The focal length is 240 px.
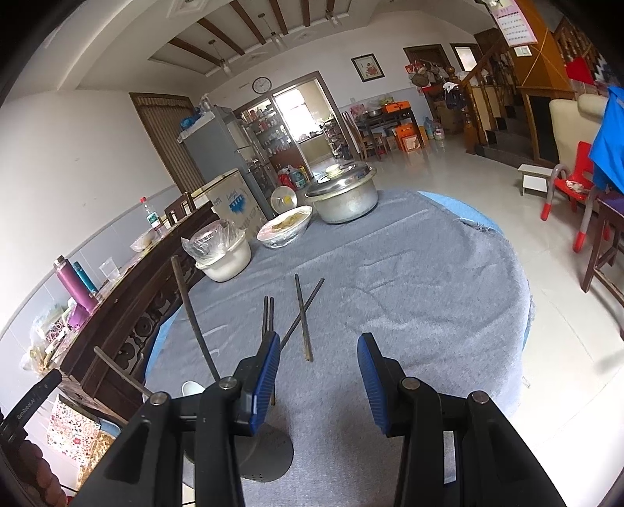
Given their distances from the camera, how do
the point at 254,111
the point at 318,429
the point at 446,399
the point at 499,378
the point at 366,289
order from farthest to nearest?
the point at 254,111 > the point at 366,289 > the point at 318,429 > the point at 499,378 > the point at 446,399

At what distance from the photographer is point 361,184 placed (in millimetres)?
560

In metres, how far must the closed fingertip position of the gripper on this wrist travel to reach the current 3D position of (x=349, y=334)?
0.213

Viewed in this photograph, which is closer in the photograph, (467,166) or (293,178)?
(467,166)

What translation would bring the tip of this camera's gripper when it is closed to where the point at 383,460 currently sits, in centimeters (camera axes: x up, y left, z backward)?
(-14.5, -6.4, -4.6)

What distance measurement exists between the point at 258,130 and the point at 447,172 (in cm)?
364.7

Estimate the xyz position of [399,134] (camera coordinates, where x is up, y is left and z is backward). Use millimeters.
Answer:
(2454, -1456, -3482)

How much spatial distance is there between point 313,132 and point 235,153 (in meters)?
2.406

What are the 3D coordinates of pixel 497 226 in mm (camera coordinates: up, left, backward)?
(97, -357, -367)

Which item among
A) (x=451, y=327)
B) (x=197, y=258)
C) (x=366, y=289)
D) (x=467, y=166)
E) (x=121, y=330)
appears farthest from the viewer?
(x=467, y=166)

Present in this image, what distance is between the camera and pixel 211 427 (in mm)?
62

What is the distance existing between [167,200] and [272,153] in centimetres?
278.9

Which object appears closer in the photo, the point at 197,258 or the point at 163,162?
the point at 197,258

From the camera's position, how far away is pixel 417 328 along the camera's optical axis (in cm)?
28.6

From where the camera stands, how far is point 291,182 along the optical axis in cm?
416.7

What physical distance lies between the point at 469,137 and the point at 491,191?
4.786ft

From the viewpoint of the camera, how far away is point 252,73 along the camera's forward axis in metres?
3.296

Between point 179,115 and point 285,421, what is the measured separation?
402.9cm

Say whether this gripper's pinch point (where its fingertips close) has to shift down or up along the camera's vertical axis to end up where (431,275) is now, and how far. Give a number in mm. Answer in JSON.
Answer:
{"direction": "up", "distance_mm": 36}

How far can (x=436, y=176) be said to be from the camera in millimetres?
2193

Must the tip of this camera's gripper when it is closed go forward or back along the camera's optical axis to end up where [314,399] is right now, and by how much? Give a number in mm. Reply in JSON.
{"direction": "forward", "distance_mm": 140}

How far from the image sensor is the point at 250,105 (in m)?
3.710

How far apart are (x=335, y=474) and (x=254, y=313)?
353 millimetres

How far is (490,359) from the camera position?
201 mm

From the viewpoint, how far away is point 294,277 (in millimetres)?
523

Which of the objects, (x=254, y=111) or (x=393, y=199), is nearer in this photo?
(x=393, y=199)

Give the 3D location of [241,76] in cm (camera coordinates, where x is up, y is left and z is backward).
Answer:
(386.9, 146.0, -330.6)
